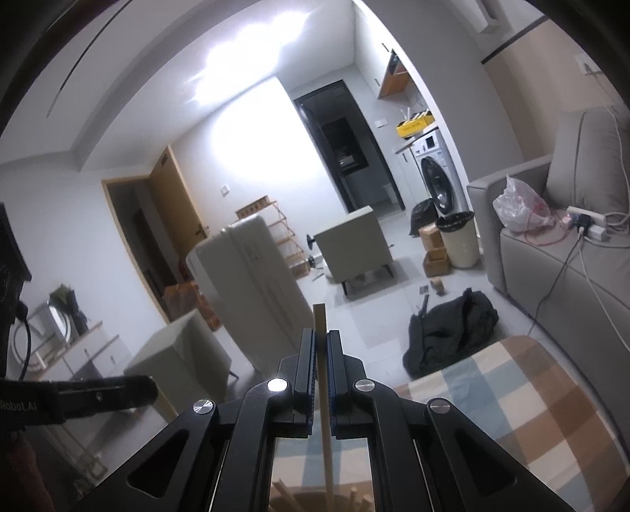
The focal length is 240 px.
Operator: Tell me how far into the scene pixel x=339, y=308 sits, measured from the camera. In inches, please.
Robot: ~62.3 in
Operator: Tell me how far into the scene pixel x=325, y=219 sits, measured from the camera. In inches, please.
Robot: ~105.5 in
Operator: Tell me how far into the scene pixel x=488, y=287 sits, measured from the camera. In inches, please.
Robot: ~38.9 in
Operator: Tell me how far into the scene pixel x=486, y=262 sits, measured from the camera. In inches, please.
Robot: ~36.8 in
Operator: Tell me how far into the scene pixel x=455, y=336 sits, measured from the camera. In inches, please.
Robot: ~29.7 in
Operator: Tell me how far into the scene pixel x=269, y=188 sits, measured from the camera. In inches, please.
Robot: ~101.8 in
